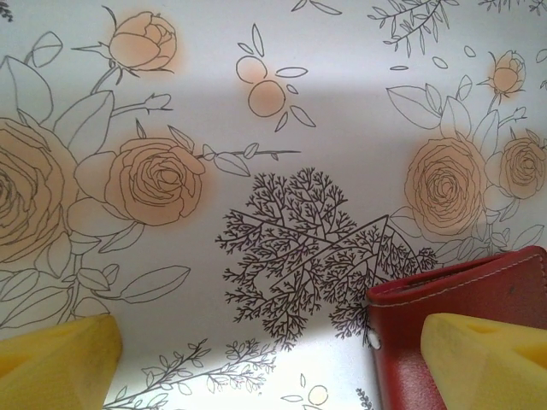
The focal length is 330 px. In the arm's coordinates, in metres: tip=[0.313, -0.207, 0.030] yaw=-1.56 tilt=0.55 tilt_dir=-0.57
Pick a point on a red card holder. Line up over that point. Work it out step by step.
Red card holder: pixel (502, 288)
Where the gripper would land: (267, 311)
Error right in the picture ≈ 0.081 m
Error up in the picture ≈ 0.003 m
Picture right, in the arm's axes = (cos(yaw), sin(yaw)) = (cos(-1.56), sin(-1.56)) = (0.011, -1.000)
Picture up, in the arm's axes = (-sin(yaw), cos(yaw)) = (1.000, 0.011)
Move = error right · picture right + error up · picture up = 0.081 · (0.011, -1.000) + 0.003 · (1.000, 0.011) = (0.004, -0.081) m
New position = tip + move = (0.313, -0.207) + (0.004, -0.081) = (0.317, -0.288) m
Length of the move = √(0.004² + (-0.081)²) = 0.081 m
Lined up to begin with (within 0.02 m)? 0.081 ≥ 0.02, so no
